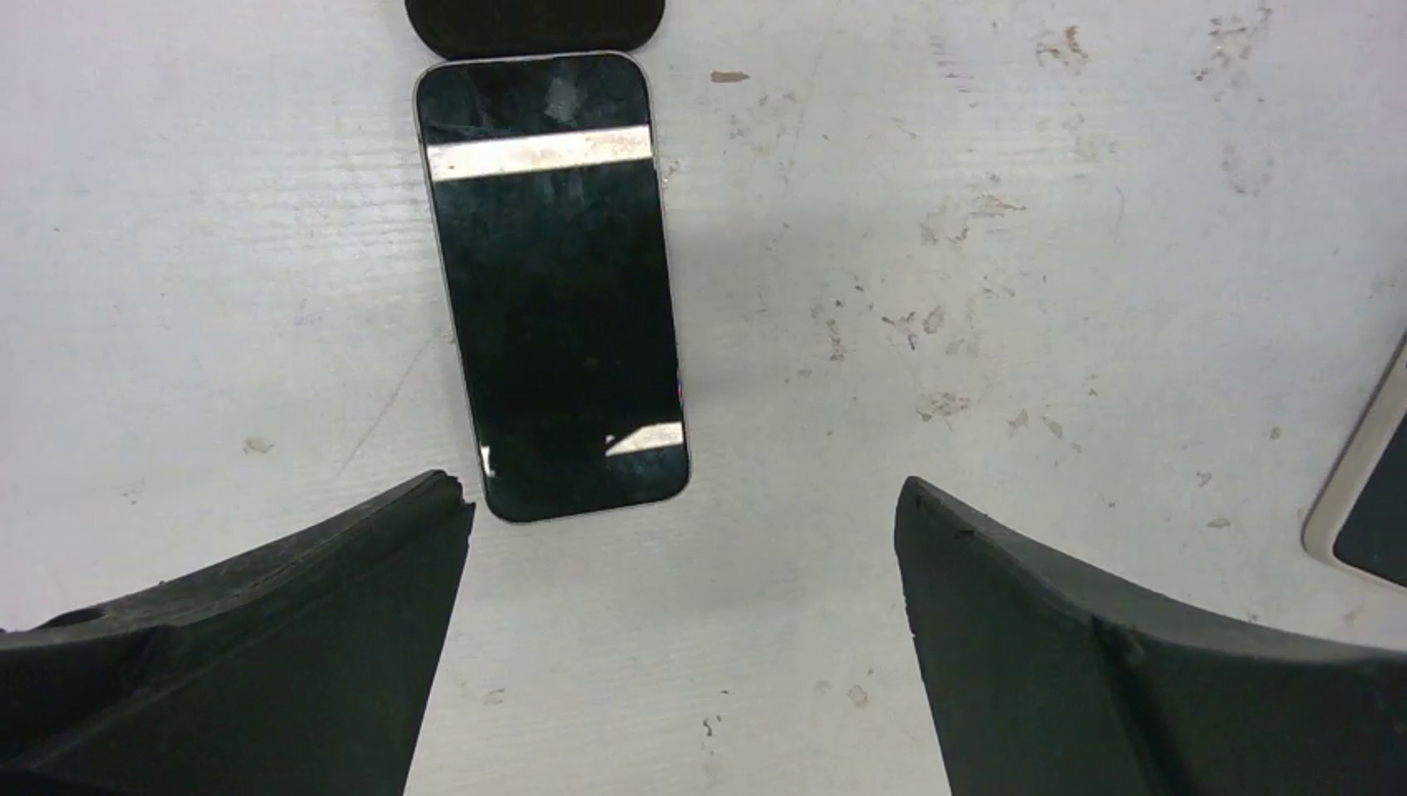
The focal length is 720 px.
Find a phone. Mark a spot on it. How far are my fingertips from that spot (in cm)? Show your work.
Where the fingertips would meet: at (674, 488), depth ~ 14.9 cm
Phone: at (535, 123), depth ~ 21.9 cm
Forward = object depth - fingertip depth = 21.9 - 14.9 = 7.0 cm
Right of the fingertips ~ -4.5 cm
Down from the fingertips ~ -10.3 cm
Straight-line distance = sqrt(forward**2 + right**2 + down**2) = sqrt(7.0**2 + (-4.5)**2 + (-10.3)**2) = 13.2 cm
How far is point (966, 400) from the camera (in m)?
0.274
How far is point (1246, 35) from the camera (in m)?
0.264
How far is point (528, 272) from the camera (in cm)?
22.8
